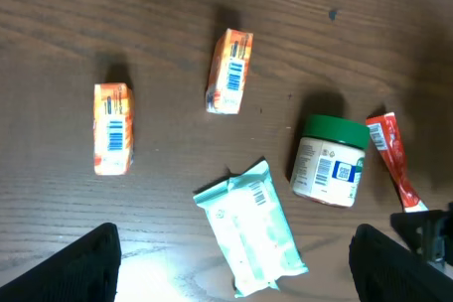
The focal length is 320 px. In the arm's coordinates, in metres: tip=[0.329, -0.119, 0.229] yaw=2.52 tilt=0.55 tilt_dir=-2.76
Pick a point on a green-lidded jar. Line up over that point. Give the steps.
Green-lidded jar: at (335, 137)
Where the gripper would land: (155, 160)
Offset right in the image ≈ 0.163 m
Offset up in the image ≈ 0.025 m
Image right, in the arm's axes = (cos(yaw), sin(yaw)) = (cos(2.52), sin(2.52)) = (-0.813, 0.582)
Image up, in the arm's axes = (-sin(yaw), cos(yaw)) = (-0.582, -0.813)
Move = offset right × image right + offset up × image up = 0.163 × (-0.813, 0.582) + 0.025 × (-0.582, -0.813) = (-0.147, 0.075) m
Goal = tip + move = (0.329, -0.119) + (-0.147, 0.075) = (0.182, -0.044) m
Length of the move = √((-0.147)² + 0.075²) = 0.165 m
Lined up already (within 0.02 m)? 0.165 ≥ 0.02, so no
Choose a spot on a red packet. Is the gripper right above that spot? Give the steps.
Red packet: at (381, 123)
Where the gripper would land: (155, 160)
Offset right in the image ≈ 0.258 m
Offset up in the image ≈ 0.040 m
Image right, in the arm's axes = (cos(yaw), sin(yaw)) = (cos(2.52), sin(2.52)) = (-0.813, 0.582)
Image up, in the arm's axes = (-sin(yaw), cos(yaw)) = (-0.582, -0.813)
Move = offset right × image right + offset up × image up = 0.258 × (-0.813, 0.582) + 0.040 × (-0.582, -0.813) = (-0.233, 0.118) m
Goal = tip + move = (0.329, -0.119) + (-0.233, 0.118) = (0.096, -0.001) m
Length of the move = √((-0.233)² + 0.118²) = 0.261 m
Lined up (within 0.02 m)? 0.261 ≥ 0.02, so no
